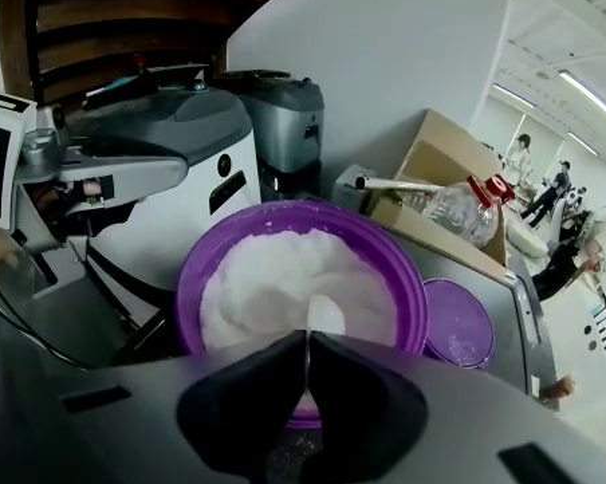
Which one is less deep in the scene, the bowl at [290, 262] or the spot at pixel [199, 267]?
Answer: spot at pixel [199, 267]
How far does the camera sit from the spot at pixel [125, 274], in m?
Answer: 0.378
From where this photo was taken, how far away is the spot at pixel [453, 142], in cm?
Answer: 82.8
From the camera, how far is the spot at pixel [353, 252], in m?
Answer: 0.185
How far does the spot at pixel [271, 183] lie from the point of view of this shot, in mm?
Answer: 944
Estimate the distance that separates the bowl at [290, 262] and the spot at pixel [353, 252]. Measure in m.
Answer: 0.059
